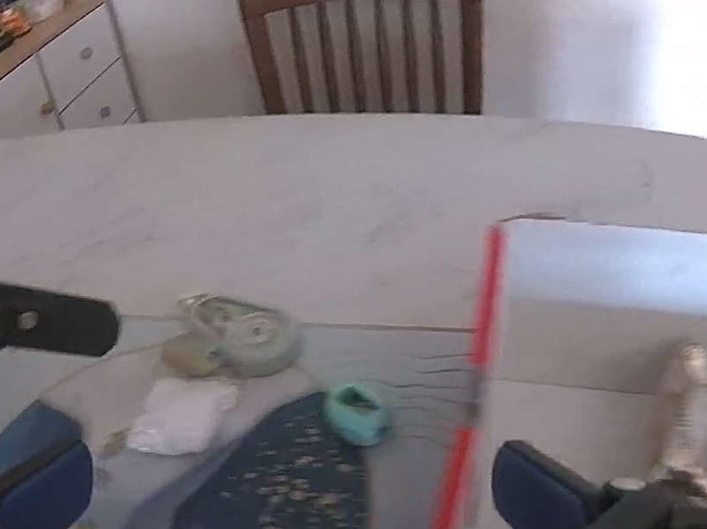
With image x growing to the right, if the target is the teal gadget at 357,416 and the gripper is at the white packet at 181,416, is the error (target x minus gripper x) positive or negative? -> positive
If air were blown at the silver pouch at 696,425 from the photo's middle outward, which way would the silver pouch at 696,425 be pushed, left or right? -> right
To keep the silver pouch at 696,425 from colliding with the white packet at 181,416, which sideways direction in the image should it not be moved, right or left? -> left
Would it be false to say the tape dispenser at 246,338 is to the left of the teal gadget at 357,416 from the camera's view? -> no
